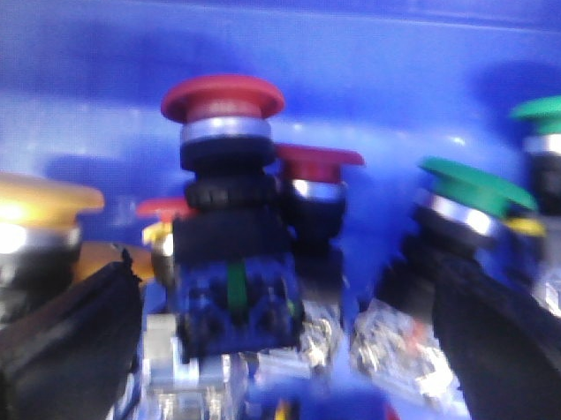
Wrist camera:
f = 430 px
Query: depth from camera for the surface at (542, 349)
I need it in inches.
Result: The depth is 2.8 in.
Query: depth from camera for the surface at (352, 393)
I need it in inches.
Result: The depth is 6.6 in.
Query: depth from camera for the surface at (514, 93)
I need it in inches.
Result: The depth is 6.4 in.
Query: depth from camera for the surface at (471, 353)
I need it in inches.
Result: The depth is 3.6 in.
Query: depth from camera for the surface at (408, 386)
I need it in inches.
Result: The depth is 5.7 in.
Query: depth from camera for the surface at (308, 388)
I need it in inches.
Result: The depth is 6.6 in.
